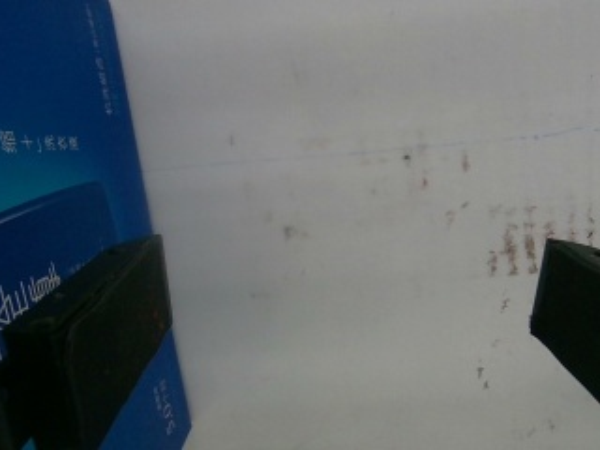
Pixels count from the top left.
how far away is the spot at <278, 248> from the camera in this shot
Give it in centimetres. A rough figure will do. approximately 23 cm
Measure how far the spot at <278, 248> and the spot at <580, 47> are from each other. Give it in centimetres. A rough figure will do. approximately 19 cm
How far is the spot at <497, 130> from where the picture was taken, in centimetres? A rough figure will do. approximately 22 cm
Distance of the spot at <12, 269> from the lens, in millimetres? approximately 122 mm
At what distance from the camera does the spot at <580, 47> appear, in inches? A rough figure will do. approximately 8 in
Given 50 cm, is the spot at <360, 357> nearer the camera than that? yes
